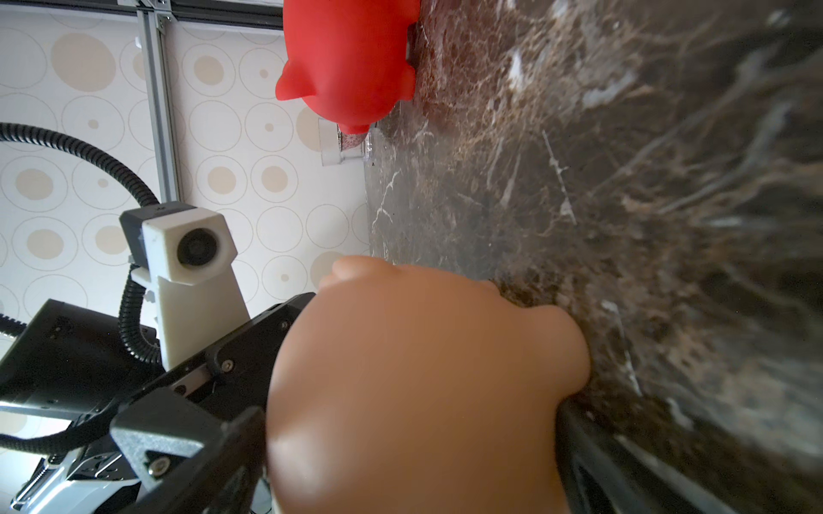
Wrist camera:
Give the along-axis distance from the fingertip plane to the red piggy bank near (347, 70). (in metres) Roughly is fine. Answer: 0.19 metres more.
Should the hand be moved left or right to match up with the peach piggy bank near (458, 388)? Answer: It's right for the peach piggy bank near (458, 388).
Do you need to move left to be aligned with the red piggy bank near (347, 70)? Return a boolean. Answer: True
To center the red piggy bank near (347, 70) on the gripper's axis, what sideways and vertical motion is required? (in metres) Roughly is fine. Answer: Go 0.05 metres left and 0.11 metres up.
